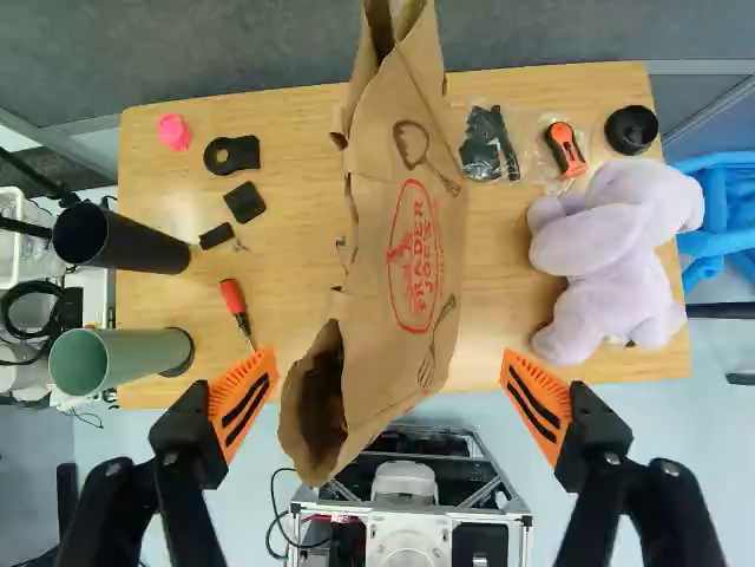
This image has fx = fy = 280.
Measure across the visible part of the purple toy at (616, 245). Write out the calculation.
Physical size ≈ 25.3 cm
Endpoints: (614, 160), (619, 339)
Apparent size = √((619 - 614)² + (339 - 160)²) = 179 px
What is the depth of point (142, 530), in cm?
10.0
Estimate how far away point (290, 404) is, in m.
0.229
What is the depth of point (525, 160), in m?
0.525
